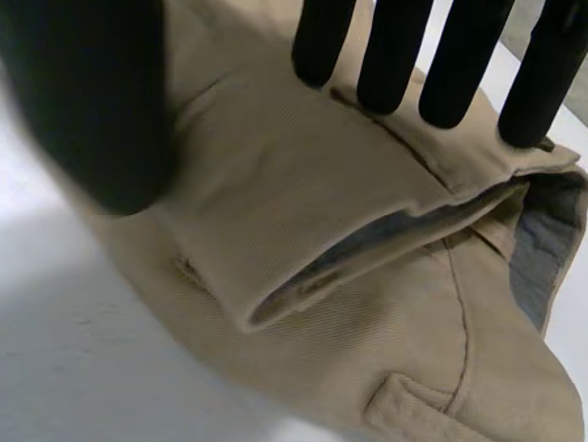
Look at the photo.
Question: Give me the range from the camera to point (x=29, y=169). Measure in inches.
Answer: 6 inches

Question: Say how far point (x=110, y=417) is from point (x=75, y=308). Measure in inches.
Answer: 1 inch

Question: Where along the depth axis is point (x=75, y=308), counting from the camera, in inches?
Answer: 5 inches

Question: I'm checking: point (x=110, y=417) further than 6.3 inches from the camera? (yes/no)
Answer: no

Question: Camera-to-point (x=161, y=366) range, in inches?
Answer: 5 inches

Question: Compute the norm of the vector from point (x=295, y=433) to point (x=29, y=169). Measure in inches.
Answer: 4 inches

